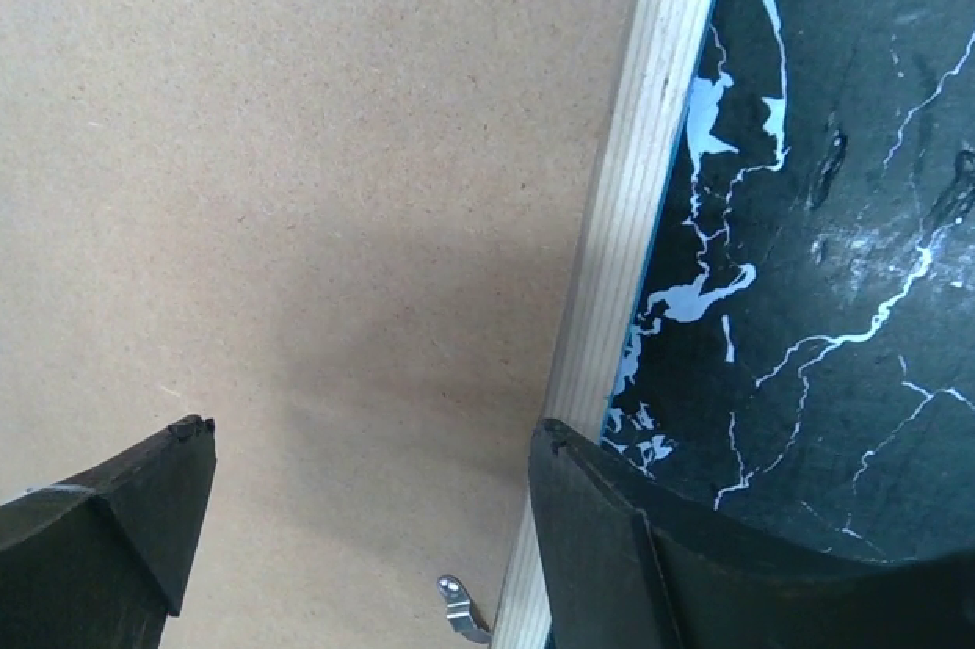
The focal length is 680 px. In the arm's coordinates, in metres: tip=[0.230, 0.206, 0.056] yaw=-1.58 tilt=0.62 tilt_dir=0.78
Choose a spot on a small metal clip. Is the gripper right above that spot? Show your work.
Small metal clip: pixel (461, 610)
Going straight down, the gripper lands at: (417, 378)
Gap right in the picture ≈ 0.016 m
Gap up in the picture ≈ -0.074 m
Picture right, in the arm's axes = (cos(yaw), sin(yaw)) = (cos(-1.58), sin(-1.58)) = (-0.009, -1.000)
Picture up, in the arm's axes = (-sin(yaw), cos(yaw)) = (1.000, -0.009)
Move = gap right · picture right + gap up · picture up = 0.016 · (-0.009, -1.000) + (-0.074) · (1.000, -0.009) = (-0.074, -0.015) m
Goal = tip + move = (0.230, 0.206) + (-0.074, -0.015) = (0.156, 0.191) m
Length of the move = √((-0.074)² + (-0.015)²) = 0.076 m
Lined up (within 0.02 m)? 0.076 ≥ 0.02, so no
